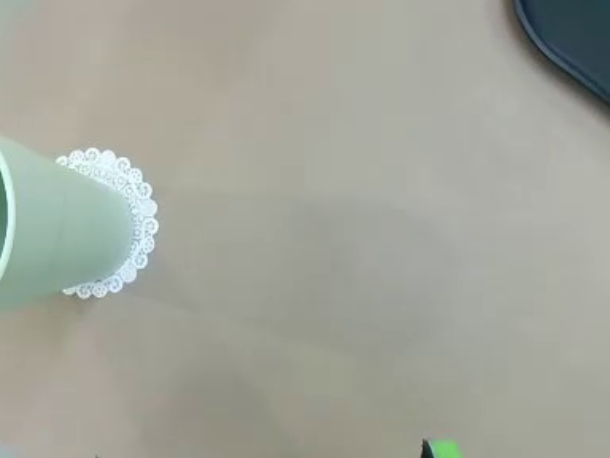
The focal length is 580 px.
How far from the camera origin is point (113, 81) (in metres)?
0.36

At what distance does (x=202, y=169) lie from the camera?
0.36 metres

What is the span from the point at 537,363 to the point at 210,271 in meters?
0.22

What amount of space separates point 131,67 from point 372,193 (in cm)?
17.9

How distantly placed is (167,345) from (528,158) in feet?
0.85

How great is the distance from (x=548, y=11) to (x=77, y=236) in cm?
32.1

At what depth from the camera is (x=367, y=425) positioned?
34.6 centimetres

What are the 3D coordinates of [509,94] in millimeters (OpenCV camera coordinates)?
(131, -87, 349)

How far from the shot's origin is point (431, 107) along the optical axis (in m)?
0.35

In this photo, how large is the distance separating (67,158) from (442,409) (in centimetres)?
29.6

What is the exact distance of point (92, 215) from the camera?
0.29 meters

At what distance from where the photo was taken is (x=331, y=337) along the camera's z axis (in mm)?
349

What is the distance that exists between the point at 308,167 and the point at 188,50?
112mm

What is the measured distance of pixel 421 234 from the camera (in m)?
0.35

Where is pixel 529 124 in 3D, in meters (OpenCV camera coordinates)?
(0.144, -0.068, 0.347)

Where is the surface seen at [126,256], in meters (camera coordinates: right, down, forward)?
(-0.114, 0.017, 0.357)

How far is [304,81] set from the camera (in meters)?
0.36

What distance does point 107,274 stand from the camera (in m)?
0.35
